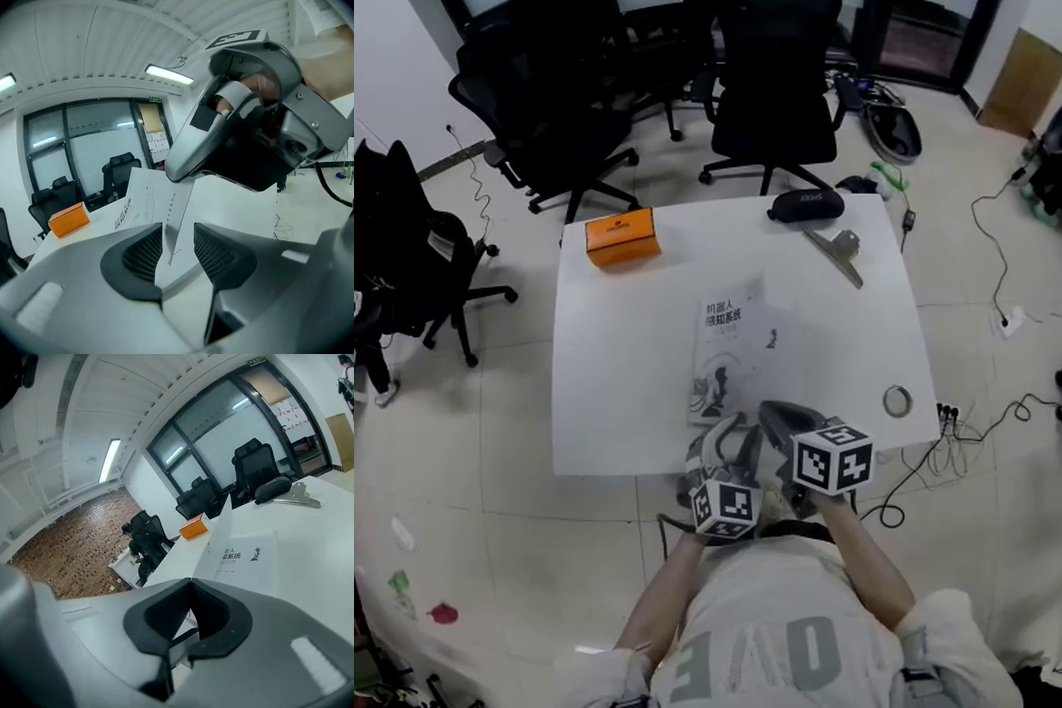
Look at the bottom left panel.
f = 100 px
In terms of distance to the camera, which is greater: the point at (116,473) or the point at (178,571)?
1: the point at (178,571) 2: the point at (116,473)
2
I'd like to know the distance between the point at (178,571) and the point at (104,575).
1: 135 cm 2: 261 cm
2
Is the point at (104,575) further away from the camera than the point at (121,467)?
1: No 2: Yes
1
Work out how far the point at (134,466) is from the camera's viewpoint.
1: 451 cm 2: 250 cm
2
What distance is the point at (139,519) from the camera at?
1: 74 cm 2: 25 cm 3: 128 cm 4: 43 cm
3
For this image, determine the depth of the point at (104,504).
1: 992 cm 2: 509 cm 3: 261 cm 4: 134 cm
3
How far off is the point at (139,519) from the point at (121,467)?
1: 245 cm 2: 140 cm
1
What's the length of the vector from the point at (134,466) to the point at (116,473)?
1: 35 cm 2: 163 cm 3: 98 cm 4: 59 cm
4
